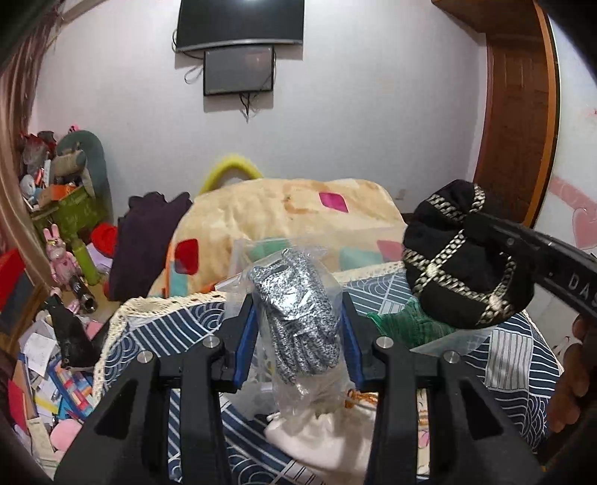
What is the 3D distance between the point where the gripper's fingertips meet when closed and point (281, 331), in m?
0.03

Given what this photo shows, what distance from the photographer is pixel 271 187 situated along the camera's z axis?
0.69 metres

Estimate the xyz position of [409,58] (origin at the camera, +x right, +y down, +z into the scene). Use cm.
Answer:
(77.8, -128.9, 109.1)

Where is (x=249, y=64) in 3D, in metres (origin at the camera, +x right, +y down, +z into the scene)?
(-0.269, -0.950, 0.945)

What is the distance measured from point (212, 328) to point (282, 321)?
0.510 feet

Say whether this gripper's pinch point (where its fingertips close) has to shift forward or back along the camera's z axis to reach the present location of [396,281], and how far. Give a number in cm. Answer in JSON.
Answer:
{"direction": "forward", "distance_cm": 14.7}

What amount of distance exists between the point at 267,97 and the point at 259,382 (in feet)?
4.53

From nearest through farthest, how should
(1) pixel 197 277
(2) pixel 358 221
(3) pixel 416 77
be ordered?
(1) pixel 197 277
(2) pixel 358 221
(3) pixel 416 77

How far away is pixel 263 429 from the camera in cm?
13.5

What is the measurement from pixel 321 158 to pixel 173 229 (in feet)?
3.61

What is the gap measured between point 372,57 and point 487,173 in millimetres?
1435

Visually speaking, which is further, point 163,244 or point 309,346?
point 163,244

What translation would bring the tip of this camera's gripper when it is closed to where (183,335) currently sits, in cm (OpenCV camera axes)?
(-12.6, 6.7, 8.2)

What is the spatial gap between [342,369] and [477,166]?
2386 millimetres

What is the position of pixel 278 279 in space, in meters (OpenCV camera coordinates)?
(-0.012, 0.021, 0.126)

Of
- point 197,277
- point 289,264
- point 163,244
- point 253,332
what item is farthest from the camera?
point 163,244

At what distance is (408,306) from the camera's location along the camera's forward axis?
0.20 meters

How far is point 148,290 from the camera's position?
0.49m

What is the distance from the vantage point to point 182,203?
0.66m

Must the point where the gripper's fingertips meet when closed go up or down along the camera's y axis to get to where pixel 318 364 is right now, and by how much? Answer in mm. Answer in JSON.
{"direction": "down", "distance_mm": 28}

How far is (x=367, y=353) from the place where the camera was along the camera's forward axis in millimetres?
73

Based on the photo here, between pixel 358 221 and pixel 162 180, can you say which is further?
pixel 162 180

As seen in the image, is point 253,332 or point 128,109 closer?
point 253,332

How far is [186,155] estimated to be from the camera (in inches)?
47.53

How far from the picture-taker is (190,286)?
477 millimetres

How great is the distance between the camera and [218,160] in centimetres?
128.1

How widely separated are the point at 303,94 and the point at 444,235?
1361 millimetres
